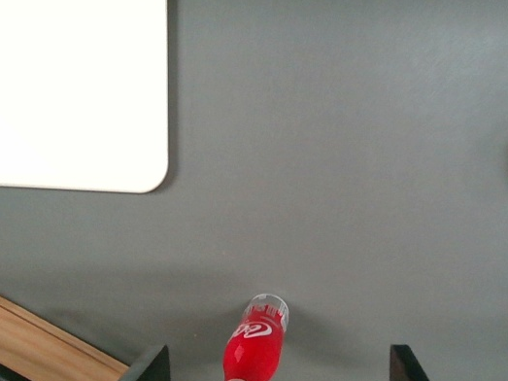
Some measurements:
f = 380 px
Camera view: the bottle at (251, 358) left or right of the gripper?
left
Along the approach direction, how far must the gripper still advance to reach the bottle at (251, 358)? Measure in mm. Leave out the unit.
154
